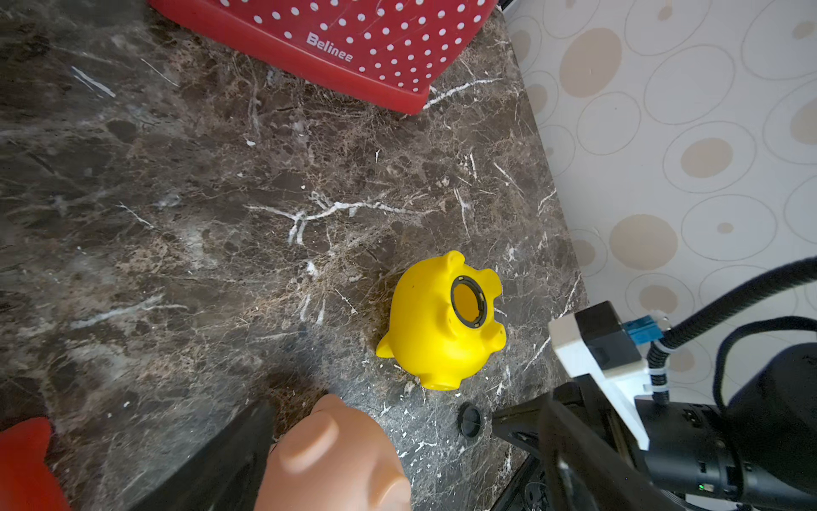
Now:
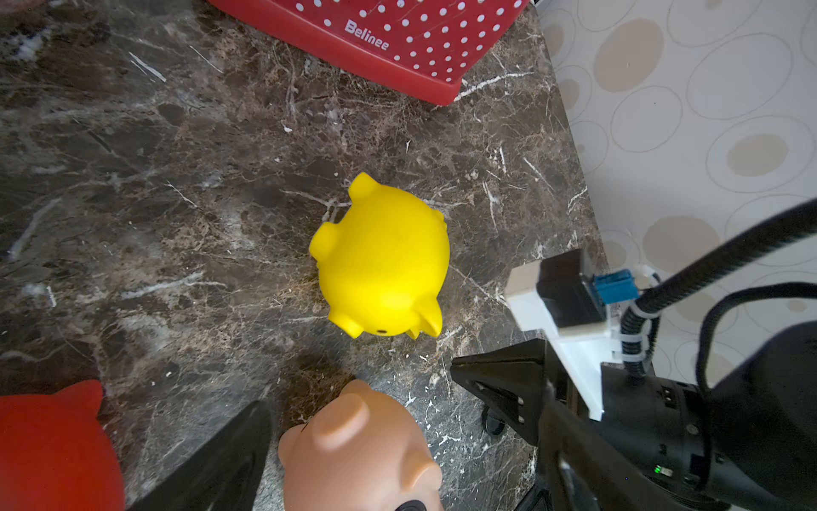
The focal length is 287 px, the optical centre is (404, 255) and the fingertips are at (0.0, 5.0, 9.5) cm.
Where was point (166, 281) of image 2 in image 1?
[121, 307]
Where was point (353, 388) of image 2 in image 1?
[324, 405]
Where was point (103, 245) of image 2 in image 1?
[48, 274]
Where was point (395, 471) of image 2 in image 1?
[364, 488]
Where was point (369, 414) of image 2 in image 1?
[338, 432]
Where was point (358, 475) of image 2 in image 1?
[326, 495]
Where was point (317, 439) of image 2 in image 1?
[284, 462]
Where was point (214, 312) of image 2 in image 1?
[175, 336]
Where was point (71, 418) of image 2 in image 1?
[16, 460]
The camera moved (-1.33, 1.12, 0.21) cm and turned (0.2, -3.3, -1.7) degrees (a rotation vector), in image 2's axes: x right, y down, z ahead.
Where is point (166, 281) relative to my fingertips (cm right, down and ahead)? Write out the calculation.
In image 1: (121, 307)
Lens distortion: small, but non-square pixels can throw off triangulation
Depth by eye ~ 20.9 cm
Right of the camera = (x - centre x) * depth / focal length = (166 - 404) * 20.9 / 287 = -17.3 cm
Down from the camera = (y - centre y) * depth / focal length = (281 - 255) * 20.9 / 287 = 1.9 cm
Offset = (right, down, depth) - fingertips = (-17.3, 1.9, 20.9) - (0.0, 5.0, 9.5) = (-17.3, -3.1, 11.4) cm
Between the fingers? no
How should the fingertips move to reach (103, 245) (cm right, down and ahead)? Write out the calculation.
In image 1: (48, 274)
Lens distortion: small, but non-square pixels can throw off triangulation
Depth by eye ~ 19.4 cm
Right of the camera ~ -20.5 cm
Down from the camera ~ -0.6 cm
Offset = (right, down, depth) - fingertips = (-20.5, -0.6, 19.4) - (0.0, 5.0, 9.5) = (-20.5, -5.6, 9.9) cm
Between the fingers? no
